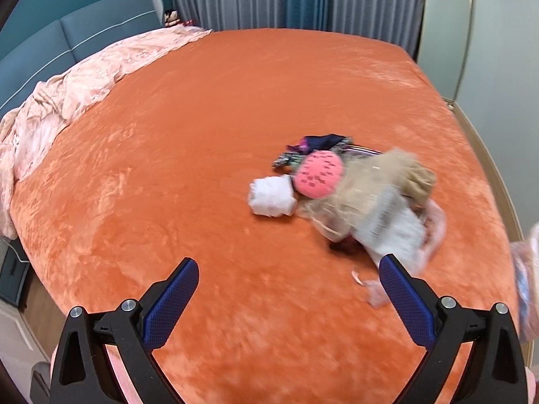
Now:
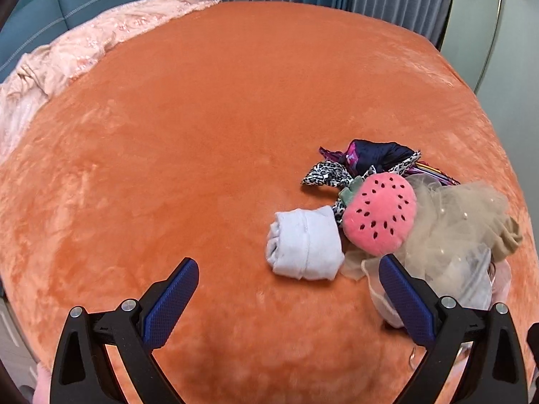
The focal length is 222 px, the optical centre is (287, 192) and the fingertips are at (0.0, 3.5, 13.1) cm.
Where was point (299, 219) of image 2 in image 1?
[266, 179]
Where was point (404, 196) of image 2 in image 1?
[331, 162]
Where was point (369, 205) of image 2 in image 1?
[308, 169]
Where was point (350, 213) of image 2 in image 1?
[296, 175]
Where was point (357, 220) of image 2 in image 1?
[300, 177]
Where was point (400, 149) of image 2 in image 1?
[337, 138]
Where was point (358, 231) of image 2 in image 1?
[301, 183]
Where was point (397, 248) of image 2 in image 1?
[329, 192]
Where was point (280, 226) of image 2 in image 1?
[255, 183]
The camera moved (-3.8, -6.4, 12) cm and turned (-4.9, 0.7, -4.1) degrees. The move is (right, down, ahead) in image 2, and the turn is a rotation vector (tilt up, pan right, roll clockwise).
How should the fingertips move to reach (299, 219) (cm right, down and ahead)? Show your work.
Match in image 1: (266, 179)
Lens distortion: small
Corrected for the turn = (266, 179) rotated by (4.9, -0.7, 4.1) degrees = (265, 158)
Disparity in y = 158 - 219 = -61 px
Pixels from centre = 158 - 192 = -34 px
Depth = (focal length × move down - pixels from centre × move ahead) / disparity = (222 × (-6.4) - (-34) × 12) / (-61) = (-1420.8 - (-408)) / (-61) = -1012.8 / (-61) = 16.6 cm
Right of the camera = (x - centre x) × depth / focal length = (299 - 287) × 16.6 / 222 = 0.9 cm
Down from the camera = (y - centre y) × depth / focal length = (219 - 192) × 16.6 / 222 = 2.0 cm
Offset = (right, down, depth) - fingertips = (0.9, 2.0, 16.6) - (0.0, 3.5, 13.1) = (0.9, -1.5, 3.5) cm
Would closing now pinch that exact spot? no
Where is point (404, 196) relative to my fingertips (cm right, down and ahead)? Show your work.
Match in image 1: (331, 162)
Lens distortion: too large to triangulate
Depth ≈ 16.6 cm
Right of the camera ≈ 9.7 cm
Down from the camera ≈ 0.4 cm
Offset = (right, down, depth) - fingertips = (9.7, 0.4, 16.6) - (0.0, 3.5, 13.1) = (9.7, -3.1, 3.5) cm
Would closing now pinch that exact spot? no
